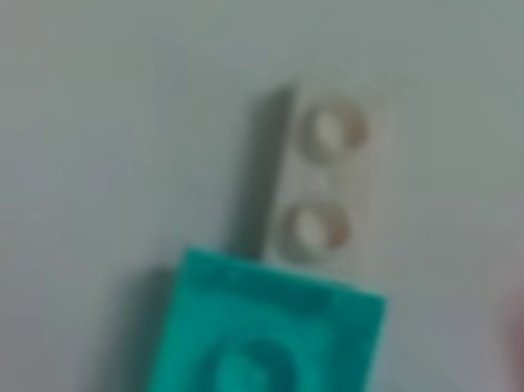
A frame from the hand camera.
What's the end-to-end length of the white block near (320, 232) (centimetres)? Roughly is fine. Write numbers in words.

three centimetres

